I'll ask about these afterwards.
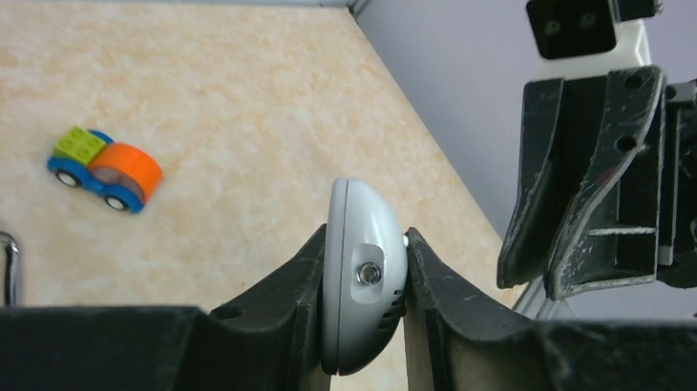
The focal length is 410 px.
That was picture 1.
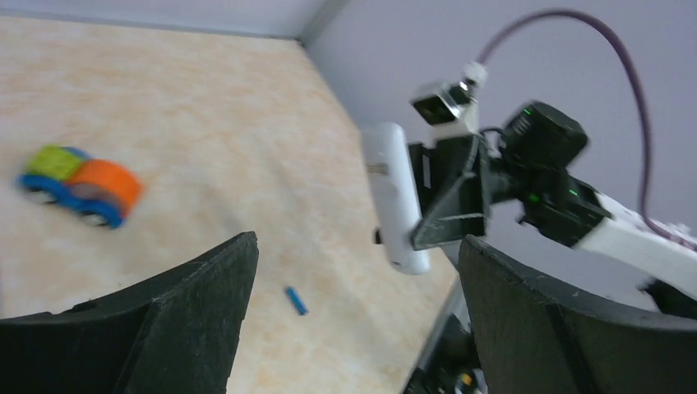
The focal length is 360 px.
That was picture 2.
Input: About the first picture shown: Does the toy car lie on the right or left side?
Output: left
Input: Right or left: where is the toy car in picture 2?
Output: left
